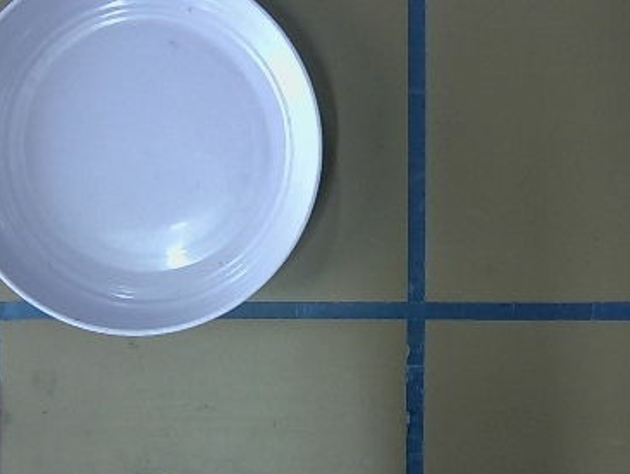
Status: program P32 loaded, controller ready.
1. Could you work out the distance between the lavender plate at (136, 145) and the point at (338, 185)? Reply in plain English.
Somewhere around 11.4 cm.
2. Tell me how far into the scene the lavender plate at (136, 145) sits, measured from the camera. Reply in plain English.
Around 44.7 cm.
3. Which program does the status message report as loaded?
P32
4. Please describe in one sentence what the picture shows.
A round, pale lavender dish rests on a dull brownish surface marked with crossing blue lines.
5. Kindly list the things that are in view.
Pale round dish, blue lines, brownish surface
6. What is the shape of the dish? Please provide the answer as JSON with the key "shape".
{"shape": "round"}
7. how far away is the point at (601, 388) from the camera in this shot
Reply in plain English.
It's 44.1 cm away.
